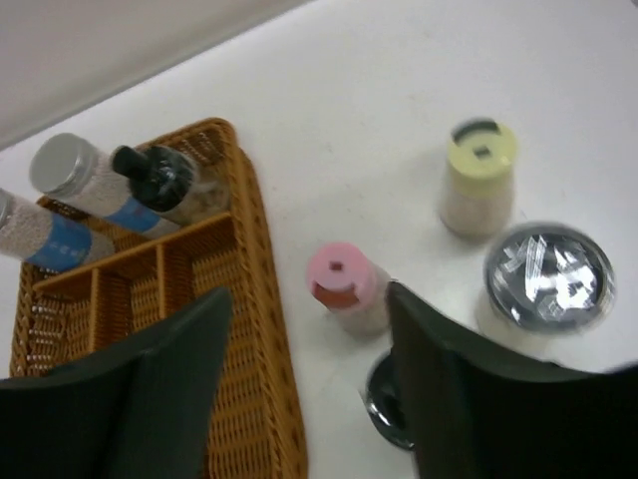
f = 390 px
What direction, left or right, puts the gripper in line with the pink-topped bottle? Right
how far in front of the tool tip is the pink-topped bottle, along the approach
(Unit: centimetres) Approx. 7 cm
